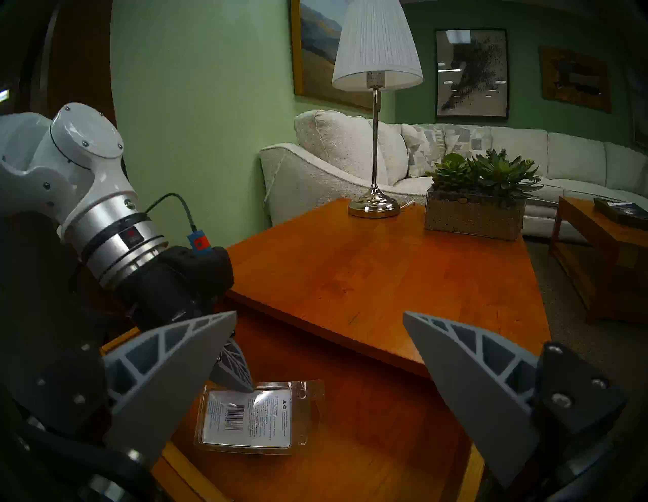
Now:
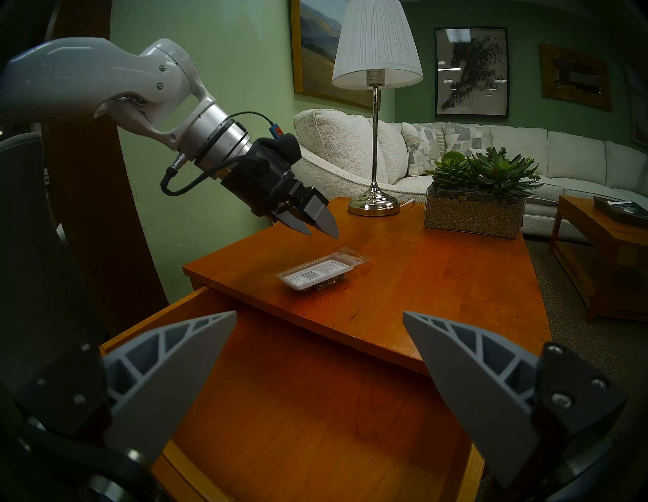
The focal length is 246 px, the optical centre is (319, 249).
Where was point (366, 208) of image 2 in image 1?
[366, 209]
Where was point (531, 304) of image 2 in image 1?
[532, 307]
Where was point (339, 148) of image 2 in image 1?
[339, 150]
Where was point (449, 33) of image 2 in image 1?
[449, 34]
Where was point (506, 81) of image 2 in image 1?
[506, 82]
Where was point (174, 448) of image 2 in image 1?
[173, 449]
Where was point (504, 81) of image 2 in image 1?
[505, 82]
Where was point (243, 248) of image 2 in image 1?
[243, 249]
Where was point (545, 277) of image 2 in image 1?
[545, 279]
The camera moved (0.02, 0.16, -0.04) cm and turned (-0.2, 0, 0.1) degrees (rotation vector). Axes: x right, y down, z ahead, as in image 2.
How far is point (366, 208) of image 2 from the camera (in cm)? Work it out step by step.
Same point in image 1: (366, 209)
Lens distortion: small
Corrected for the turn = (366, 209) rotated by (0.2, 0, -0.1) degrees = (366, 208)
Shift in x = 366 - 366 = 0 px, too small to triangulate
Estimated depth ≈ 66.5 cm
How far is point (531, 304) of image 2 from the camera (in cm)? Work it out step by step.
Same point in image 1: (532, 307)
Lens distortion: too large to triangulate
Estimated depth ≈ 28.1 cm
